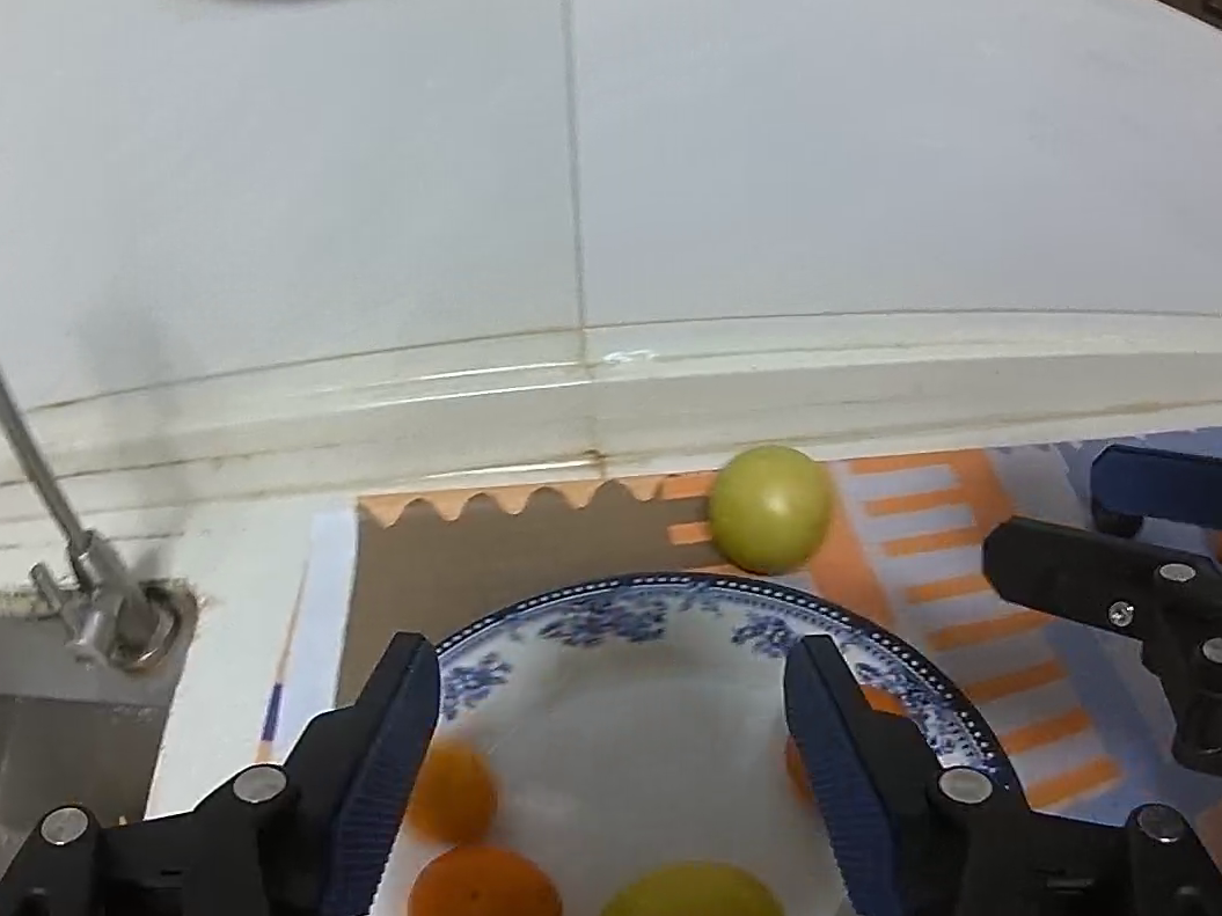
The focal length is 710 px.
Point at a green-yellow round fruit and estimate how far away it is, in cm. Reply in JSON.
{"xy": [770, 497], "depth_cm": 26.2}
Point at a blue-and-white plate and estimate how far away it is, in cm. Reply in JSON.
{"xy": [622, 705], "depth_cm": 22.7}
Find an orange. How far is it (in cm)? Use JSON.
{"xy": [481, 904], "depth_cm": 14.7}
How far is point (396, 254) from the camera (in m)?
0.275
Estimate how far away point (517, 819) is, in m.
0.196
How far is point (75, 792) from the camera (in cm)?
20.3
